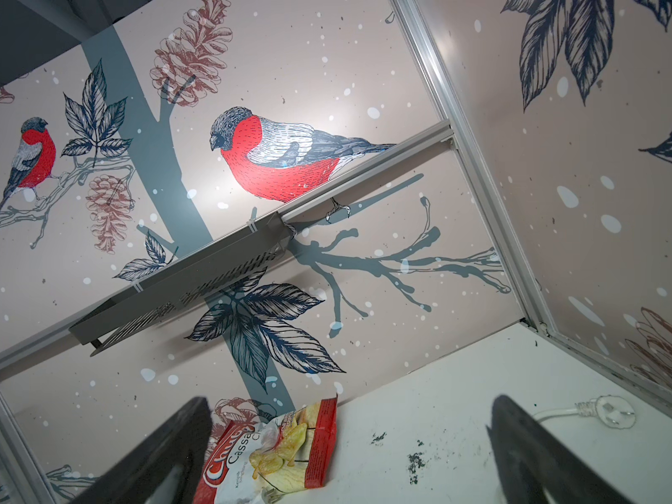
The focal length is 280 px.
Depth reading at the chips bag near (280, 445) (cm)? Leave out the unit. 54.1
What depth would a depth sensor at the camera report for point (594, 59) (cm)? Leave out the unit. 24.3
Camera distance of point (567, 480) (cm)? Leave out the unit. 6.0
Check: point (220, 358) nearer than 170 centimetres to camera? yes
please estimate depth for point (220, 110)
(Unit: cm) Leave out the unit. 64.7
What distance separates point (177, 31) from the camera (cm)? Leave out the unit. 64.4
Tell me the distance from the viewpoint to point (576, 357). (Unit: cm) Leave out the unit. 43.9
